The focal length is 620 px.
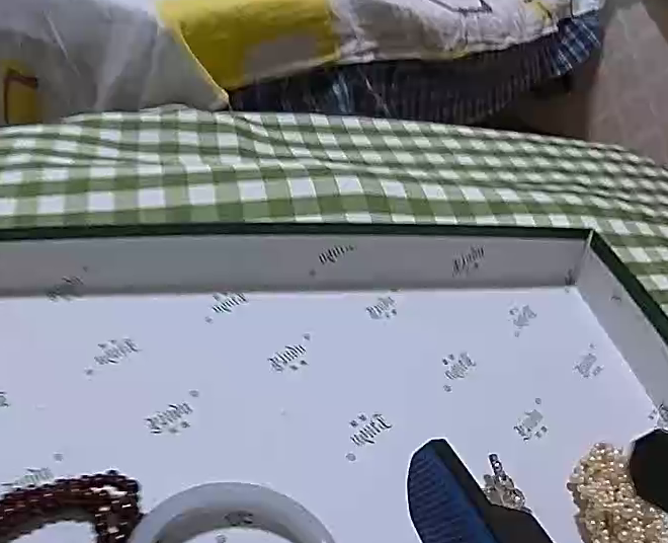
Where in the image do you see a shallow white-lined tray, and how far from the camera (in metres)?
(274, 253), 0.288 metres

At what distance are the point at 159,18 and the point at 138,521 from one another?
0.420m

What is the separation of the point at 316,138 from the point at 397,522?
35.1 centimetres

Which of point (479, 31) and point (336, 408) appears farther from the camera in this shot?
point (479, 31)

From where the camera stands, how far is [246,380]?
0.248 m

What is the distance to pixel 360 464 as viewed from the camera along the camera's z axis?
0.224m

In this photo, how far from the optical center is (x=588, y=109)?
1.662m

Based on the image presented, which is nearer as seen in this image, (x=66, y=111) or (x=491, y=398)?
(x=491, y=398)

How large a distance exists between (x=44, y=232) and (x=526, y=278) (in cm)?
24.7

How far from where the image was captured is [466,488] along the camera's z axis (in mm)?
99

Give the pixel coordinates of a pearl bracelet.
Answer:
(618, 515)

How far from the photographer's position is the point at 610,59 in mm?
1556

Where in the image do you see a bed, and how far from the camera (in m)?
[173,8], 0.482 m

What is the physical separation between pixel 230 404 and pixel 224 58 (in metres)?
0.378

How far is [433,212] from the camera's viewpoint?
376mm

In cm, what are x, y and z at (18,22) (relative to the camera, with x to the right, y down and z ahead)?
(-32.2, -27.1, 56.5)

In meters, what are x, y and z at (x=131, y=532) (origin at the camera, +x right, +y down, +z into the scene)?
(-0.058, 0.079, 0.169)

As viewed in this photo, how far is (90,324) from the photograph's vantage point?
0.841 feet

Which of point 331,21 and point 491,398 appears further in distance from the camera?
point 331,21

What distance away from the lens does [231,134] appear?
45.5 centimetres
